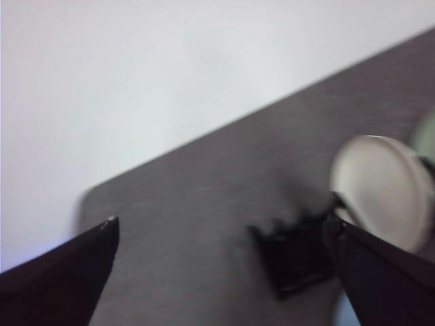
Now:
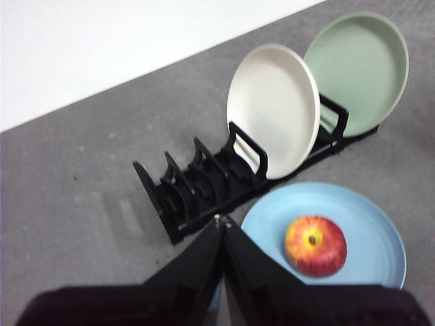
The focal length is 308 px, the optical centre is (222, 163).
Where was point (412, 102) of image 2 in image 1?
out of view
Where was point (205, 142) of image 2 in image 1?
[308, 198]
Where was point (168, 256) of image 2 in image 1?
[274, 311]
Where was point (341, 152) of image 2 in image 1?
out of view
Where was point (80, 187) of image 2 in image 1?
[203, 228]
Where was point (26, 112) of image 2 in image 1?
[159, 148]
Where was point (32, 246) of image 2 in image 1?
[171, 276]
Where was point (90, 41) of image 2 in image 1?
[210, 92]
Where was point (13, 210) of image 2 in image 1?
[156, 240]
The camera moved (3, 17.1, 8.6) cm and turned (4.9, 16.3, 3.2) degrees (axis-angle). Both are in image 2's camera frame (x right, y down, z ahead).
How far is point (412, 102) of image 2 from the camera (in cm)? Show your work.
Same point in image 1: out of view, so can't triangulate
Estimated depth ≈ 57.3 cm
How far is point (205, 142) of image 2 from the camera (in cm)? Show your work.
Same point in image 1: (308, 198)
Lens distortion: small
Without the rotation = (308, 198) rotated by (-4.9, -16.3, -3.2) degrees = (221, 221)
Parallax in y = 221 − 142 = 79 px
Pixels from centre = 221 − 163 = 58 px
Depth = (focal length × move down − pixels from centre × move ahead) ÷ parallax = (308 × 17.1 − 58 × 8.6) ÷ 79 = (5266.8 − 498.8) ÷ 79 = 4768 ÷ 79 = 60.4 cm
